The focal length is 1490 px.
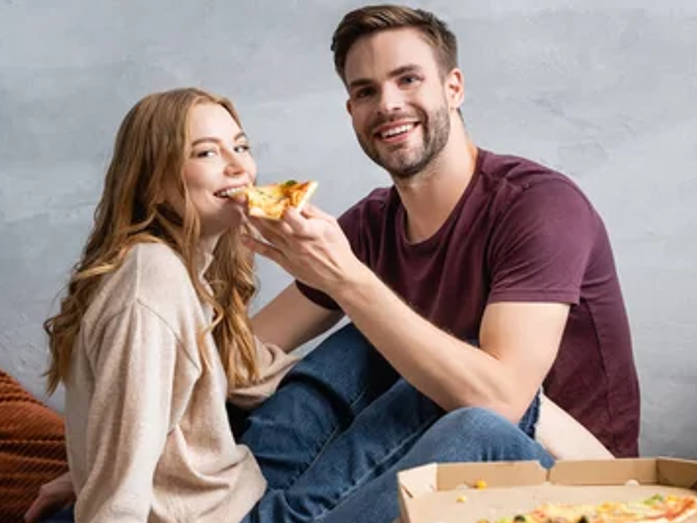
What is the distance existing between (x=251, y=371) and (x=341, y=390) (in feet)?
0.51

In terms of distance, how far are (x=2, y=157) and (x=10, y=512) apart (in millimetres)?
798

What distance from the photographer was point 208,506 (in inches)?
84.7

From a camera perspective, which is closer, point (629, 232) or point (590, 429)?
point (590, 429)

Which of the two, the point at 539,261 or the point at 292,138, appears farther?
the point at 292,138

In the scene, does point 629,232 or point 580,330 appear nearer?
point 580,330

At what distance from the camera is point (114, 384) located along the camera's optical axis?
204 centimetres

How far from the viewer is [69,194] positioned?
10.4 ft

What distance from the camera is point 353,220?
108 inches

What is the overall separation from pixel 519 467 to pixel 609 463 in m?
0.10

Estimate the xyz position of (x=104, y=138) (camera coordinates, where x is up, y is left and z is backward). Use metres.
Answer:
(0.26, 0.52, -3.15)

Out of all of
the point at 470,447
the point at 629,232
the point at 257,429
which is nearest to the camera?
the point at 470,447

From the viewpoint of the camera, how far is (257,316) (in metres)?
2.72

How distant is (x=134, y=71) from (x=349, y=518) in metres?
1.38

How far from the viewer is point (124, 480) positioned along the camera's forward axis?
200 cm

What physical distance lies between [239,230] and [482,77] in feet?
2.82

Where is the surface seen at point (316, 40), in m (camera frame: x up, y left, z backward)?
(0.46, 0.07, -3.07)

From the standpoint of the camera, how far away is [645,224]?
9.87 feet

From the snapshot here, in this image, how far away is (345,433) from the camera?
236cm

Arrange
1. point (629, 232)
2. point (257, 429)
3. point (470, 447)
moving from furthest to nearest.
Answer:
point (629, 232), point (257, 429), point (470, 447)

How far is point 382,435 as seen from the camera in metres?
2.31

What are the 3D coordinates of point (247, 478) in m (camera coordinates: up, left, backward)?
(-0.33, 0.15, -2.25)

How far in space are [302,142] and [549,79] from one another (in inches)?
20.3
